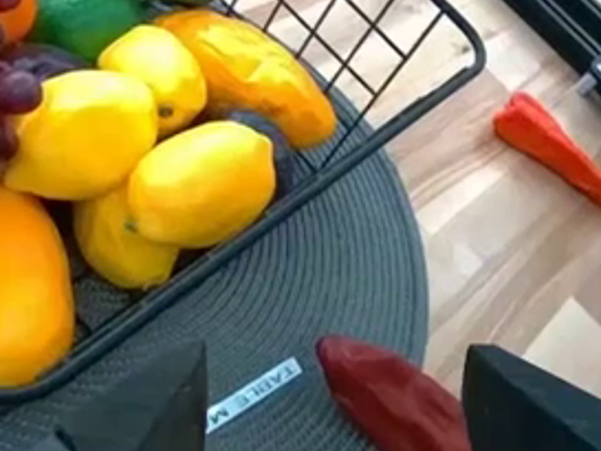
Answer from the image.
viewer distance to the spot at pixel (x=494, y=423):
9 centimeters
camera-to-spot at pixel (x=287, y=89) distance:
37 centimeters
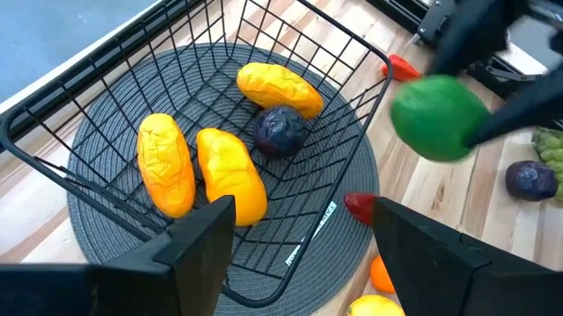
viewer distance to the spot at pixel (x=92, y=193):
29 centimeters
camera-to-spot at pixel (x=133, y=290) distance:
4 centimeters
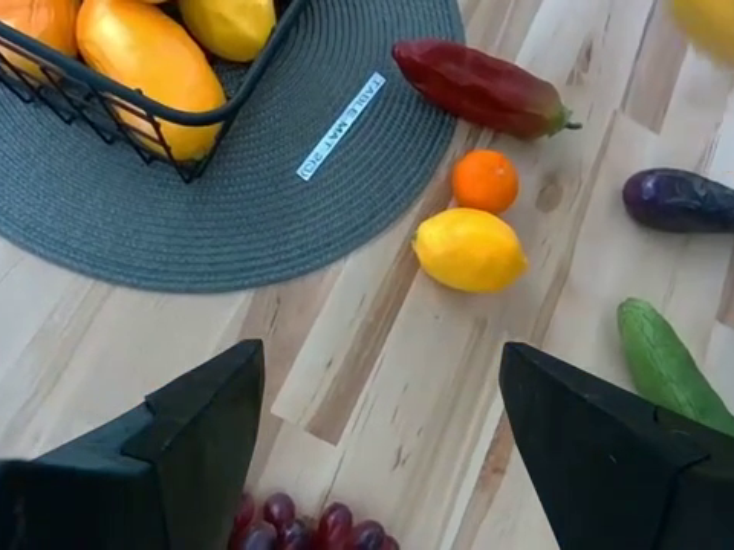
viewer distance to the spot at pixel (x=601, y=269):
35 centimeters
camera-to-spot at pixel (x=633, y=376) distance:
33 centimeters
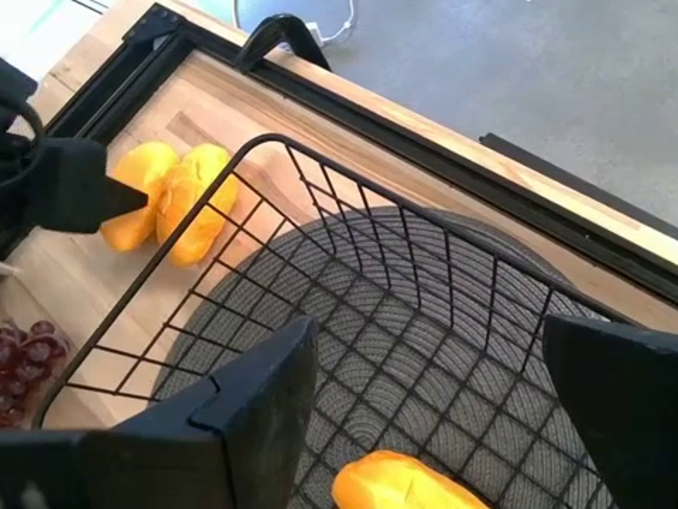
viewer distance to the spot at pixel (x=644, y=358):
7 centimeters
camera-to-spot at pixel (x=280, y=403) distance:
8 centimeters
